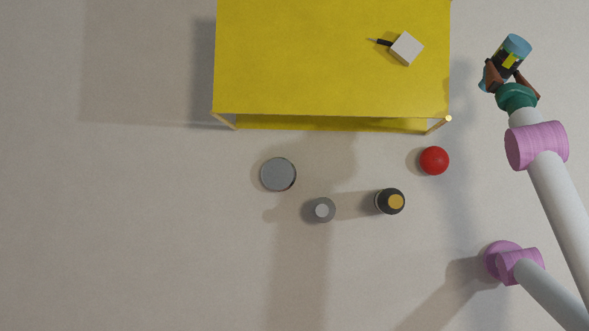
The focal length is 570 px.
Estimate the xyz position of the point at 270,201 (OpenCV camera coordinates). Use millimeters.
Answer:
(-59, 90, 1420)

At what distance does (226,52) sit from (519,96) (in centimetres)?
56.9

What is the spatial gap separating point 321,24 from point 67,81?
2.353ft

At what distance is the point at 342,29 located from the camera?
114.8 centimetres

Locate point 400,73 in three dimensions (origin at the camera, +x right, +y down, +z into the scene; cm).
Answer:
(21.2, -18.4, 113.4)

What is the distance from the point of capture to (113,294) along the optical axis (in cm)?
143.6

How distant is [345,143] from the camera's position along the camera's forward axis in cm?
141.5

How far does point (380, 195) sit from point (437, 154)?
18.7 centimetres

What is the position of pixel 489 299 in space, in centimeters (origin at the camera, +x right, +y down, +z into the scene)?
(46.9, 32.2, 137.0)

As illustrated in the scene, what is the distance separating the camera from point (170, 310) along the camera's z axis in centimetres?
142.3

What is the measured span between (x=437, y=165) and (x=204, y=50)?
0.646m

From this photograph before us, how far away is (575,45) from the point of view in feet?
4.553

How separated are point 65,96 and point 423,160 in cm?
91.3

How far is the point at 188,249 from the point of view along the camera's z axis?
56.24 inches

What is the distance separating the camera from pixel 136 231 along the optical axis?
4.726 feet

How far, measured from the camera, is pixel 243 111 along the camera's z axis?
1153mm

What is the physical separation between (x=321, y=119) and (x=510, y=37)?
0.497 meters

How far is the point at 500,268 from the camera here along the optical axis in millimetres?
1260
